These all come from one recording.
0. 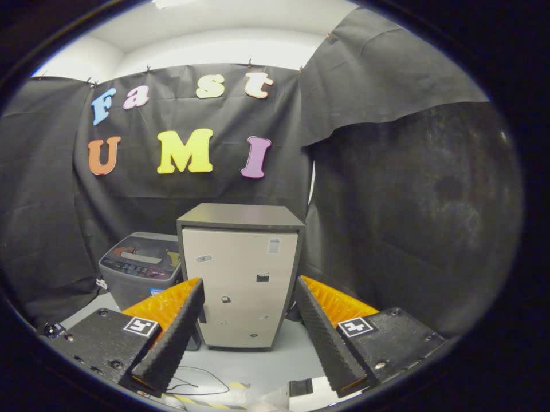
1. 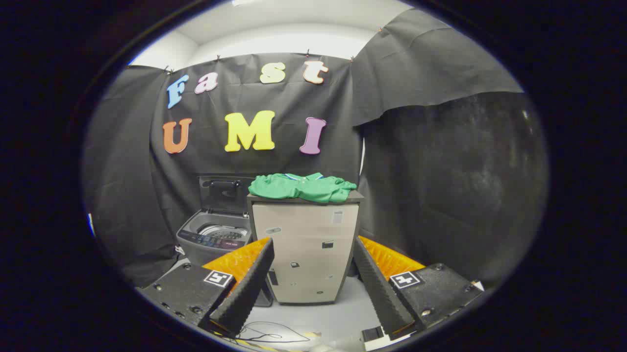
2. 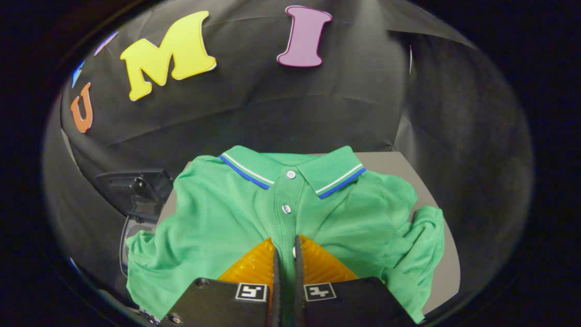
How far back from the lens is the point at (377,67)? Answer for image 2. ~0.379 meters.
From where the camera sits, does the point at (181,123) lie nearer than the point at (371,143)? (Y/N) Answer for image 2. Y.
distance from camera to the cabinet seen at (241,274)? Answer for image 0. ~0.569 meters.
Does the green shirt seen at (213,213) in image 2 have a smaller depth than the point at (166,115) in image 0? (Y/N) Y.
